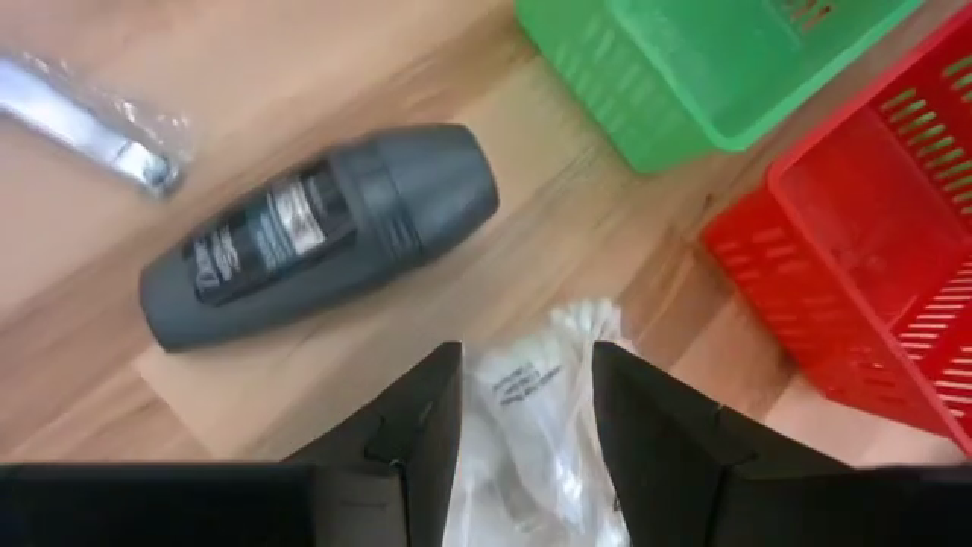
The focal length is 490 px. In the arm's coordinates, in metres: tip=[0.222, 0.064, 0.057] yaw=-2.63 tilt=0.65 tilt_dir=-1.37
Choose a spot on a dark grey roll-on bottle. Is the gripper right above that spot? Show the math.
Dark grey roll-on bottle: at (324, 228)
Where the gripper would land: (479, 380)
Offset right in the picture ≈ -0.051 m
Offset up in the picture ≈ 0.039 m
Picture right, in the arm's axes = (cos(yaw), sin(yaw)) = (cos(-2.63), sin(-2.63)) = (-0.872, -0.490)
Picture up, in the arm's axes = (-sin(yaw), cos(yaw)) = (0.490, -0.872)
Move = offset right × picture right + offset up × picture up = -0.051 × (-0.872, -0.490) + 0.039 × (0.490, -0.872) = (0.064, -0.009) m
Target = tip + move = (0.222, 0.064) + (0.064, -0.009) = (0.286, 0.055) m
Length of the move = √(0.064² + (-0.009)²) = 0.065 m
Lined up (within 0.02 m)? 0.065 ≥ 0.02, so no
